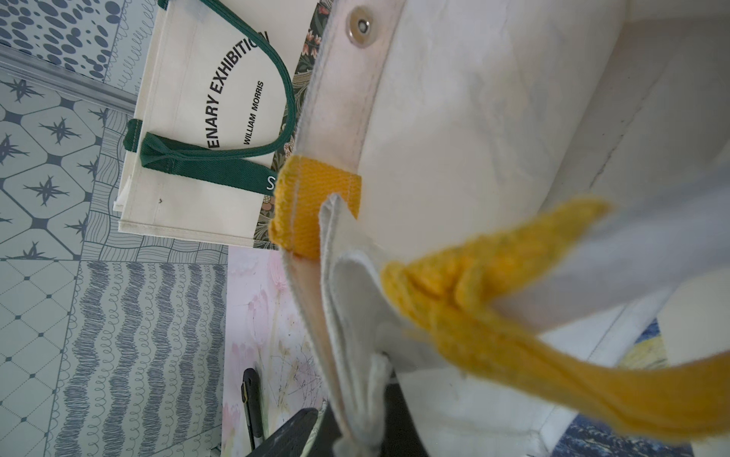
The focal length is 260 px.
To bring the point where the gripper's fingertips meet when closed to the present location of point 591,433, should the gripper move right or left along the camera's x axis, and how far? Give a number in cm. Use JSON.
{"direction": "right", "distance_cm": 17.0}

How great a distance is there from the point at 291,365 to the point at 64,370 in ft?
1.30

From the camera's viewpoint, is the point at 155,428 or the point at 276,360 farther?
the point at 155,428

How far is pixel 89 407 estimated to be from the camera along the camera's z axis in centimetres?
45.5

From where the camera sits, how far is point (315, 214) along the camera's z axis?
0.370ft

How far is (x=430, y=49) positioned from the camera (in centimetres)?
14.6

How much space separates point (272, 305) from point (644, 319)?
0.50m

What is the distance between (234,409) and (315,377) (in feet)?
0.93

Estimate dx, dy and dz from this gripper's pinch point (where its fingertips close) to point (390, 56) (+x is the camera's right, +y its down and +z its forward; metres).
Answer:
(0.015, -0.135, 0.043)

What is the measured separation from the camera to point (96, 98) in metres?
0.54

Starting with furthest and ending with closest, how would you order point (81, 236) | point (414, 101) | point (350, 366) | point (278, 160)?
point (81, 236), point (278, 160), point (414, 101), point (350, 366)

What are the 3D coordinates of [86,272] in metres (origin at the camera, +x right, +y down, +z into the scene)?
(-0.523, 0.088, 0.485)

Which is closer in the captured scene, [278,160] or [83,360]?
[278,160]

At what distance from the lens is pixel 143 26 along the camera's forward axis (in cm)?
43.6

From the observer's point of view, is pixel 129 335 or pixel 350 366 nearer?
pixel 350 366

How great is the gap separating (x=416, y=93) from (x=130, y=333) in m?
0.68

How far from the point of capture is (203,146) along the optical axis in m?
0.32

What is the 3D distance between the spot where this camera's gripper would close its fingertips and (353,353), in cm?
2.6

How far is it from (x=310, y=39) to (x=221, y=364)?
68.5 cm

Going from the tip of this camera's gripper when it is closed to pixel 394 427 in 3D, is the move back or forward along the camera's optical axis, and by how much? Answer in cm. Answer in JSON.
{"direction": "back", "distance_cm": 3.2}

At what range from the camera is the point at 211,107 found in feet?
1.03

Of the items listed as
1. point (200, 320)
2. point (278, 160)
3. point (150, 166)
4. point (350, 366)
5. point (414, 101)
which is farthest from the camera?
point (200, 320)

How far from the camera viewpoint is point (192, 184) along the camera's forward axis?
31.5cm

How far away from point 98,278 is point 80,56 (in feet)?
1.29

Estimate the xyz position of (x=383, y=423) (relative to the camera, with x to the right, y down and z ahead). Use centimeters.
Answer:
(0.5, 4.7, 6.4)

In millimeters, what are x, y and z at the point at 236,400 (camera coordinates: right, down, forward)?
(-265, 348, 540)

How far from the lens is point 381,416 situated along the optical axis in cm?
6.5
